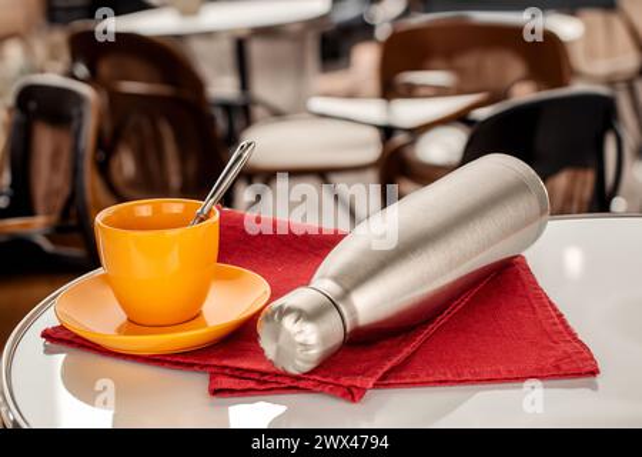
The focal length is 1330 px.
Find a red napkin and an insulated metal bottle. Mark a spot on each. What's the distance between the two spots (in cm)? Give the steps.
Red napkin: at (403, 360), depth: about 81.5 cm
Insulated metal bottle: at (410, 260), depth: about 81.4 cm
Gap in the image plane: about 6.1 cm
Depth gap = 81.5 - 81.4 = 0.1 cm
Straight-line distance = sqrt(gap in the image plane^2 + depth gap^2) = sqrt(6.1^2 + 0.1^2) = 6.1 cm
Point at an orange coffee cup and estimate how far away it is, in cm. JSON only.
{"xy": [157, 259], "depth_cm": 83.3}
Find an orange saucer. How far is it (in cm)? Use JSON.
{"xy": [137, 339], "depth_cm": 82.1}
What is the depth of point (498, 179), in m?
0.880
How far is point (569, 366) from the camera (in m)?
0.805
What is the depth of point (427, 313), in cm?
84.3
